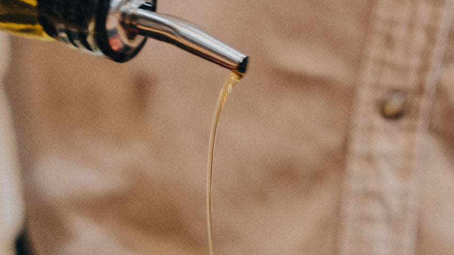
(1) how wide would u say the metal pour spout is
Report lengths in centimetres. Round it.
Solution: Maybe 1 centimeter.
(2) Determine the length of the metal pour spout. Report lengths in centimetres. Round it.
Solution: My estimate is 5 centimeters.
